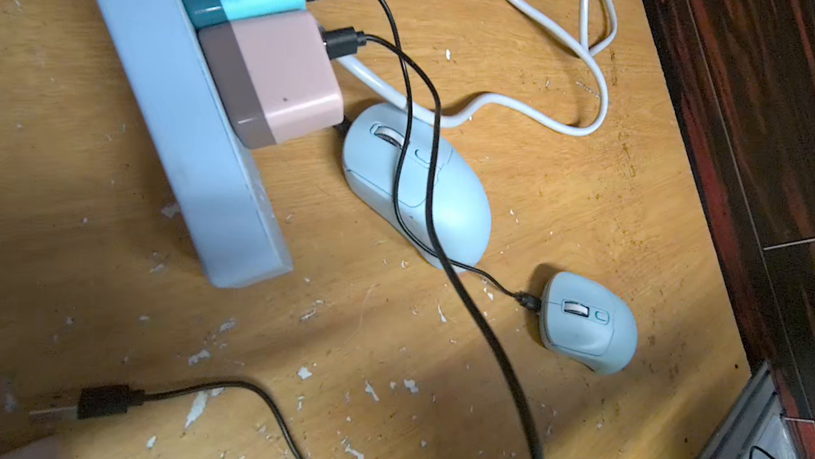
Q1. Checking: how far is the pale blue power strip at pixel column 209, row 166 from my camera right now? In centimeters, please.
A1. Depth: 14.9 cm.

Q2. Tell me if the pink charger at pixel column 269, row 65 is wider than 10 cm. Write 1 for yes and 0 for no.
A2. 0

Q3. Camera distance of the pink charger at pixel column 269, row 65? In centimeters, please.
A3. Around 15.8 cm.

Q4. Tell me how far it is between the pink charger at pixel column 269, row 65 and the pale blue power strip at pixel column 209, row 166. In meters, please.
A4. roughly 0.044 m

